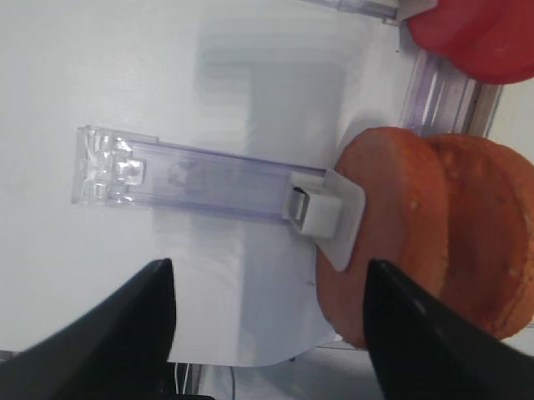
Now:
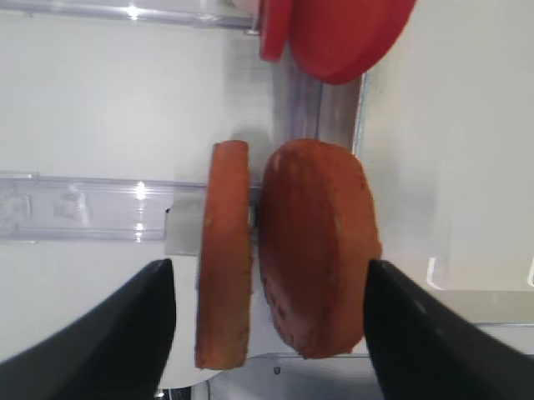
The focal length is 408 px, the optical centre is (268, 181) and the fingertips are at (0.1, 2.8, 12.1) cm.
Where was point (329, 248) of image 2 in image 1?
[511, 243]
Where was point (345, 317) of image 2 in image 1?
[519, 309]
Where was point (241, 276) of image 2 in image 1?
[441, 262]
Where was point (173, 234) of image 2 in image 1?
[312, 216]
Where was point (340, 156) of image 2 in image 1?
[512, 154]
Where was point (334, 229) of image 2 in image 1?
[524, 225]
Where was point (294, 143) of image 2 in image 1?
[451, 137]
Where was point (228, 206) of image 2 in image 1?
[431, 191]
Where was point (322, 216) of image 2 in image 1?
[503, 211]
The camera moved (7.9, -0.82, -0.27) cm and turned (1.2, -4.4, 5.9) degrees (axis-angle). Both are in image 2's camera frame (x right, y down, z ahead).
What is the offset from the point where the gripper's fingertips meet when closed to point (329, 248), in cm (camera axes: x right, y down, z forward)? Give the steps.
In image 1: (511, 243)
Lens distortion: small
Without the rotation = (511, 243) rotated by (-1.2, 4.4, -5.9) degrees = (562, 227)
Shift in x = 562 - 329 = 233 px
Pixels from centre = 562 - 268 = 294 px
Depth = (focal length * move right - pixels from centre * move ahead) / shift = (408 * 7.9 - 294 * (-0.27)) / 233 = (3223.2 - (-79.38)) / 233 = 3302.58 / 233 = 14.2 cm
Right of the camera = (x - centre x) * depth / focal length = (329 - 268) * 14.2 / 408 = 2.1 cm
Down from the camera = (y - centre y) * depth / focal length = (248 - 181) * 14.2 / 408 = 2.3 cm
From the fingertips = (right, down, depth) - fingertips = (2.1, 2.3, 14.2) - (0.1, 2.8, 12.1) = (2.0, -0.5, 2.1) cm
Between the fingers? no
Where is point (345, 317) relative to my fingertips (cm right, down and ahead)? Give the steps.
In image 1: (519, 309)
Lens distortion: small
Without the rotation = (519, 309) rotated by (-1.2, 4.4, -5.9) degrees = (580, 296)
Shift in x = 580 - 345 = 235 px
Pixels from centre = 580 - 268 = 312 px
Depth = (focal length * move right - pixels from centre * move ahead) / shift = (408 * 7.9 - 312 * (-0.27)) / 235 = (3223.2 - (-84.24)) / 235 = 3307.44 / 235 = 14.1 cm
Right of the camera = (x - centre x) * depth / focal length = (345 - 268) * 14.1 / 408 = 2.7 cm
Down from the camera = (y - centre y) * depth / focal length = (317 - 181) * 14.1 / 408 = 4.7 cm
From the fingertips = (right, down, depth) - fingertips = (2.7, 4.7, 14.1) - (0.1, 2.8, 12.1) = (2.6, 1.9, 2.0) cm
Between the fingers? no
